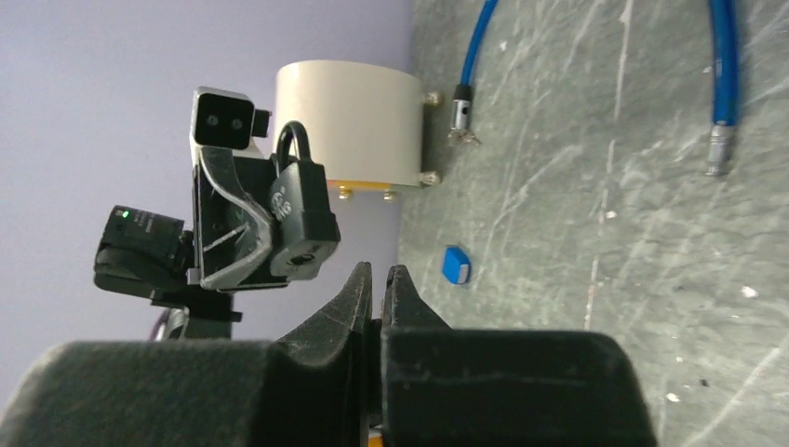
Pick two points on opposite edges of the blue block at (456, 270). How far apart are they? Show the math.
Physical size ≈ 5.0 cm
Edges: (456, 247), (456, 283)
Size in pixels = 283 - 247 = 36 px
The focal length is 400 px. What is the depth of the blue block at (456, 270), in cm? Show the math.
Distance = focal length × physical size / size in pixels = 400 × 5.0 / 36 = 55.6 cm
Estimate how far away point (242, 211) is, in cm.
25.2
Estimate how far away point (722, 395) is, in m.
0.255
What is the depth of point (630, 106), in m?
0.319
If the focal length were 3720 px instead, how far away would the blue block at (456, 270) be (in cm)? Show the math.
Distance = focal length × physical size / size in pixels = 3720 × 5.0 / 36 = 516.7 cm
